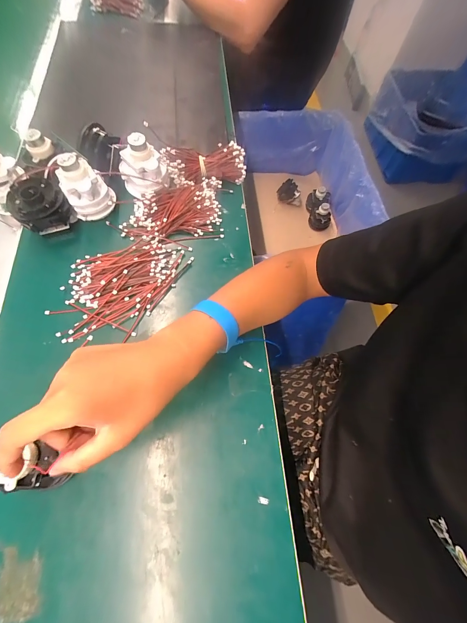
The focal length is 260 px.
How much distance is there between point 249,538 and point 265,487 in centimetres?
4.8

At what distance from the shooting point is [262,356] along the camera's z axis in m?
0.340

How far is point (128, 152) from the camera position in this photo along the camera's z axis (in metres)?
0.374

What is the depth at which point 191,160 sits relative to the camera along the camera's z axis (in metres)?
0.424

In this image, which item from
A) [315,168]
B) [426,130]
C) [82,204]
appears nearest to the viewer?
[82,204]

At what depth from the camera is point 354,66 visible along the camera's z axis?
5.452ft

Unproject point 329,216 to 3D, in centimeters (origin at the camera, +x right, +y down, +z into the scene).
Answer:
(30.8, -30.5, 84.0)

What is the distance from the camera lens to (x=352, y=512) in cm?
32.5

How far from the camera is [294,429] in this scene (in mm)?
416

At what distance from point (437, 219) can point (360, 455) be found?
289 millimetres

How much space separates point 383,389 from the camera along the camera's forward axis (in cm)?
30.7

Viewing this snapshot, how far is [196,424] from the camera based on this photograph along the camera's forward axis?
308 mm

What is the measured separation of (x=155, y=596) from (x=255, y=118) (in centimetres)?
111.5

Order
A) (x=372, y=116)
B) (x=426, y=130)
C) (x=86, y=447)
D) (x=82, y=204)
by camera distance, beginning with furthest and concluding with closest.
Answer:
1. (x=372, y=116)
2. (x=426, y=130)
3. (x=82, y=204)
4. (x=86, y=447)

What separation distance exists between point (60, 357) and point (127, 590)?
0.826 ft

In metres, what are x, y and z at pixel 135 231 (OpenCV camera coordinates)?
(-0.150, -0.123, 0.402)

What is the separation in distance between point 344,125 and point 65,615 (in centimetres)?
117.7

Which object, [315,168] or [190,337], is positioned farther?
[315,168]

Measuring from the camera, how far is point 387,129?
1578 mm

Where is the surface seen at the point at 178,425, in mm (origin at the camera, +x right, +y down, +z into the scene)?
(-64, 133, 305)

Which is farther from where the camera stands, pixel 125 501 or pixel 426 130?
pixel 426 130

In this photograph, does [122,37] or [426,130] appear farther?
[426,130]

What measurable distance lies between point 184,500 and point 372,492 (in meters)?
0.220
